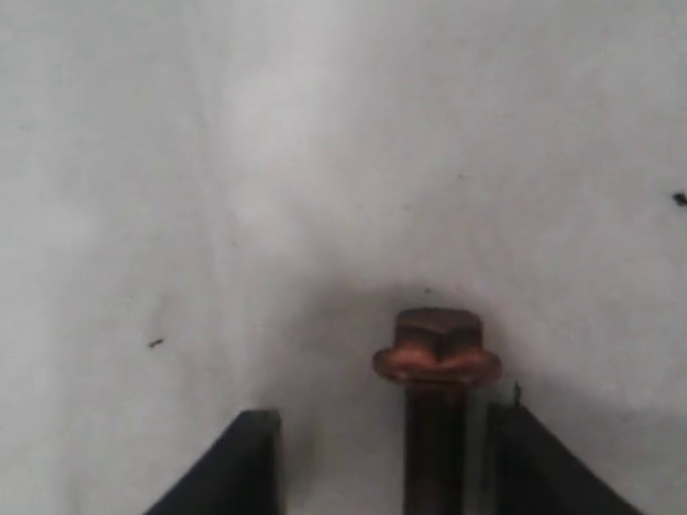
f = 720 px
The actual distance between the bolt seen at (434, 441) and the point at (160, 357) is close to 46 mm.
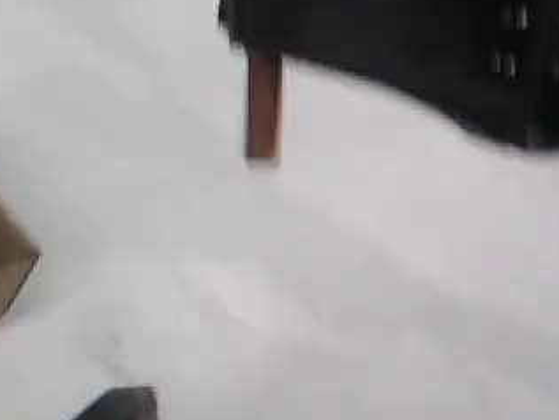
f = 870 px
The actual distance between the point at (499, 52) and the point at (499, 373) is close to 382 mm.
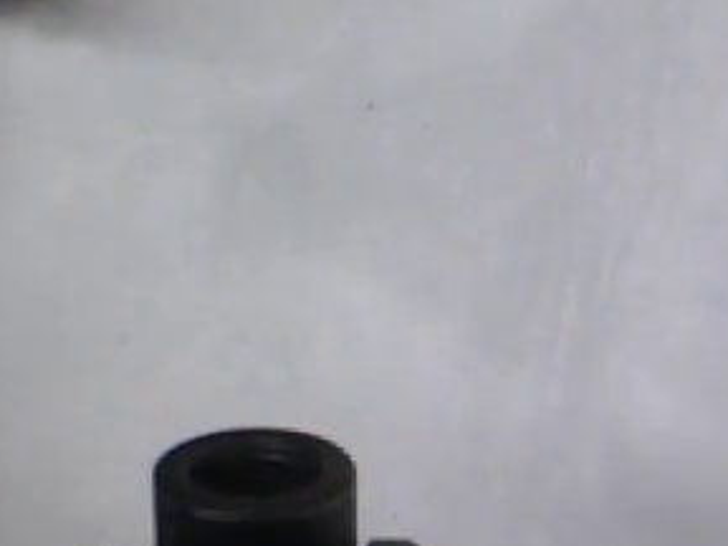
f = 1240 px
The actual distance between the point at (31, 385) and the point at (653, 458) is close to 109 mm.
